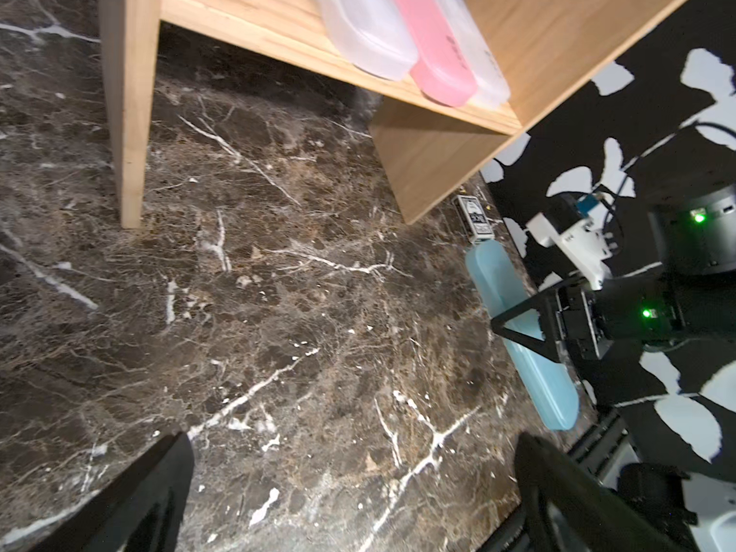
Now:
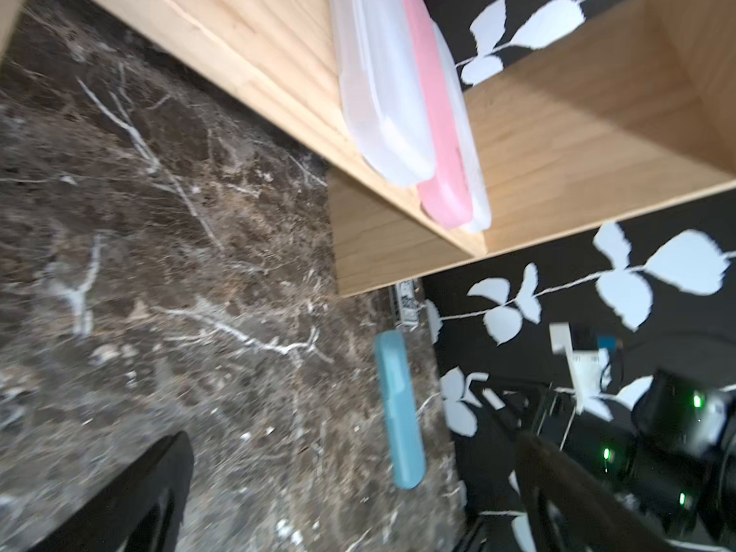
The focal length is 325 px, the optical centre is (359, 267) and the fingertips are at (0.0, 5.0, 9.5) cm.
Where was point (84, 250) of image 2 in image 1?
[213, 221]
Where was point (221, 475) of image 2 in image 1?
[340, 356]
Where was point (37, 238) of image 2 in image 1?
[188, 218]
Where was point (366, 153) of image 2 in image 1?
[357, 61]
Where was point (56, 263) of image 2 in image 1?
[201, 231]
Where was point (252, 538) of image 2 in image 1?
[374, 399]
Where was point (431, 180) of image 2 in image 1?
[418, 63]
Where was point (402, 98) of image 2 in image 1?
[371, 9]
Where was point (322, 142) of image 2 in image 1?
[320, 63]
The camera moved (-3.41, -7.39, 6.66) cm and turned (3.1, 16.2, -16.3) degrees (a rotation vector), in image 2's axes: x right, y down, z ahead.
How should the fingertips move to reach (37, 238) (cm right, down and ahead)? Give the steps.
Same point in image 1: (188, 218)
Lens distortion: small
Corrected for the turn = (188, 218) rotated by (-3.1, -16.2, 16.3) degrees = (75, 157)
Disparity in y = 157 - 238 = -81 px
Pixels from centre = 157 - 267 = -110 px
Depth = (focal length * move down - pixels from centre * move ahead) / disparity = (325 * (-7.39) - (-110) * 6.66) / (-81) = (-2401.75 - (-732.6)) / (-81) = -1669.15 / (-81) = 20.6 cm
Right of the camera ≈ -20.5 cm
Down from the camera ≈ -1.7 cm
Offset = (right, down, depth) - fingertips = (-20.5, -1.7, 20.6) - (0.0, 5.0, 9.5) = (-20.5, -6.7, 11.1) cm
Between the fingers? no
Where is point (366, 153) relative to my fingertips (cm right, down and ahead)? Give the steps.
Same point in image 1: (357, 61)
Lens distortion: small, but non-square pixels can throw off triangulation
Estimated depth ≈ 16.4 cm
Right of the camera ≈ 0.4 cm
Down from the camera ≈ -5.4 cm
Offset = (right, down, depth) - fingertips = (0.4, -5.4, 16.4) - (0.0, 5.0, 9.5) = (0.4, -10.4, 6.9) cm
Between the fingers? no
